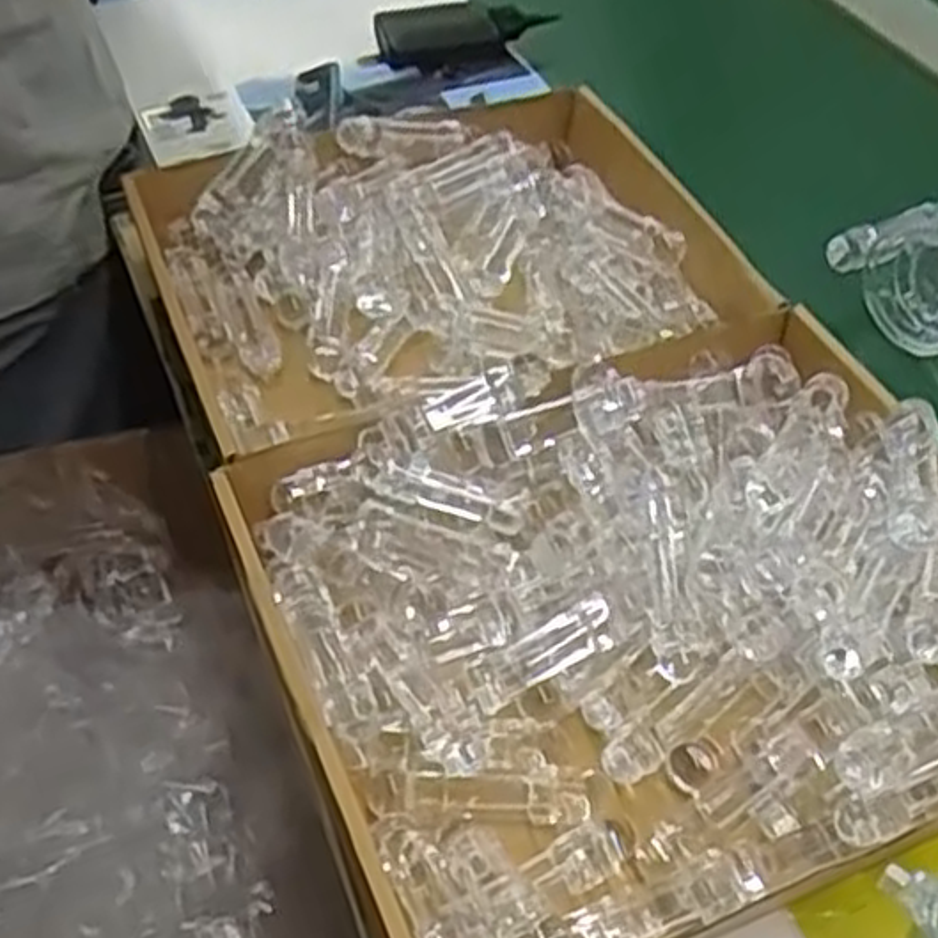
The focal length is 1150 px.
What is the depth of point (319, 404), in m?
0.629
